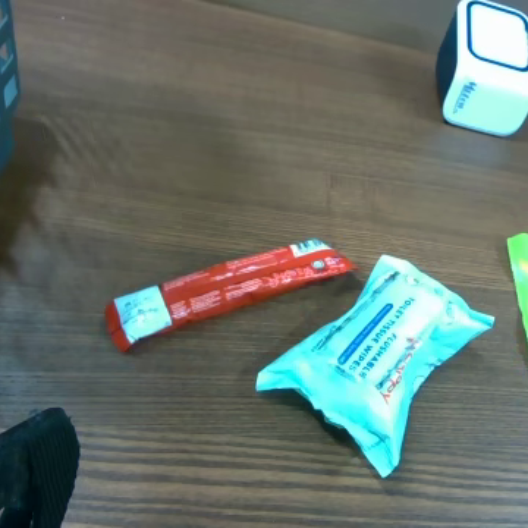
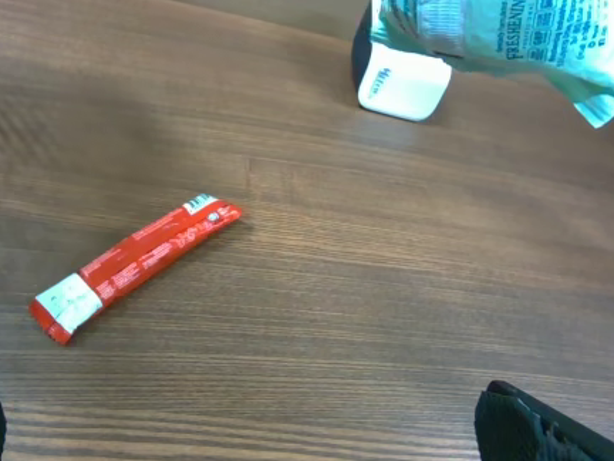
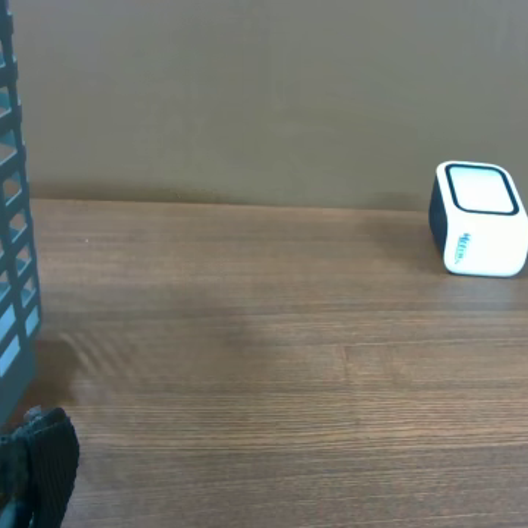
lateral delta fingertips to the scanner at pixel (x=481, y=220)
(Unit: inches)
right: 6.3
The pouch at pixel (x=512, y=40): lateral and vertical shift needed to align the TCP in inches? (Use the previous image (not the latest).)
right: 2.9 and up: 2.7
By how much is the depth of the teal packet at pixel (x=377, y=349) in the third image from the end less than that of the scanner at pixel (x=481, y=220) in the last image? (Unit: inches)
9.1
